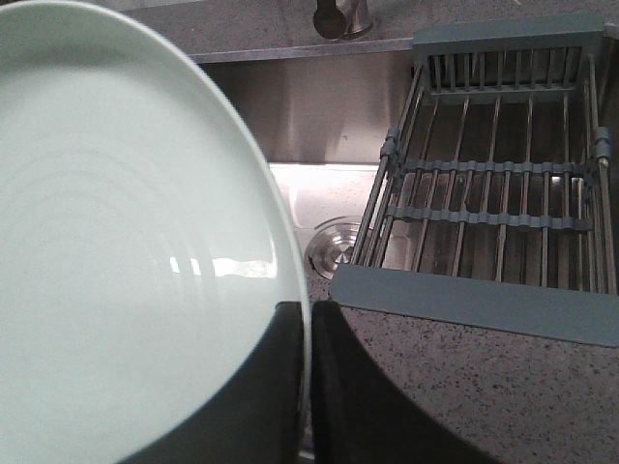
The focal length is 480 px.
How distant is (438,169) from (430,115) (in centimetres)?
10.3

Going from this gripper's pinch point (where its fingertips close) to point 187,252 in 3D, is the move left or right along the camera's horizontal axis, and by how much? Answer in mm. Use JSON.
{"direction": "left", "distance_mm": 41}

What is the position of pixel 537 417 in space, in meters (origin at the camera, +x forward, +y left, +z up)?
(0.271, -0.129, -0.112)

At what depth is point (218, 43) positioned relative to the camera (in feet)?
2.146

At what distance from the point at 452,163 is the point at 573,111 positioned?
0.462 feet

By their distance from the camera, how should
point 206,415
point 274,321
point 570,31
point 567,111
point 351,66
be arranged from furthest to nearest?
point 351,66 > point 567,111 > point 570,31 > point 274,321 > point 206,415

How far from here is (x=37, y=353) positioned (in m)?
0.170

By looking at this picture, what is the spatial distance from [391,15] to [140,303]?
51.2cm

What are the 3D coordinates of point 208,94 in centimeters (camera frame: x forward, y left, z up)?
(15.6, 3.2, 4.0)

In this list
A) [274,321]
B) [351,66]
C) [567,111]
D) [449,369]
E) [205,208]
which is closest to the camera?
[274,321]

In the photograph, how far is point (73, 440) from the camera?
0.158 m

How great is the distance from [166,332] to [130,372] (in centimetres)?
1.9

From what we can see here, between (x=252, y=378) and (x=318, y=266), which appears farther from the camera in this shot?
(x=318, y=266)

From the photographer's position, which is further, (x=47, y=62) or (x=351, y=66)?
(x=351, y=66)

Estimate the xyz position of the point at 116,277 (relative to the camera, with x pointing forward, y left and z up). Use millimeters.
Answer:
(168, 67, -21)

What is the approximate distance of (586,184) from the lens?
1.426 ft

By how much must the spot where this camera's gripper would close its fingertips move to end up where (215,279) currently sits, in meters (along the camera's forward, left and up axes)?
(0.041, 0.031, 0.009)

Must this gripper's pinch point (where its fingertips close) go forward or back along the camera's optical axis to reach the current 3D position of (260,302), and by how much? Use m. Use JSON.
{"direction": "forward", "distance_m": 0.036}

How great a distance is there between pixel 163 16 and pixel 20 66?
0.671 m

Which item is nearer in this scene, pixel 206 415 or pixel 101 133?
pixel 206 415

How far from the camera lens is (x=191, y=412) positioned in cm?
15.2

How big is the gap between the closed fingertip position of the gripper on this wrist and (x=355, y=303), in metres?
0.236

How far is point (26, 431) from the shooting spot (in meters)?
0.161

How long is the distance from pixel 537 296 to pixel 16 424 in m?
0.292

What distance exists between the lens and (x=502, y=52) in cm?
51.8

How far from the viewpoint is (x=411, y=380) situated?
30.4cm

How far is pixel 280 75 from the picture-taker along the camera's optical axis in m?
0.643
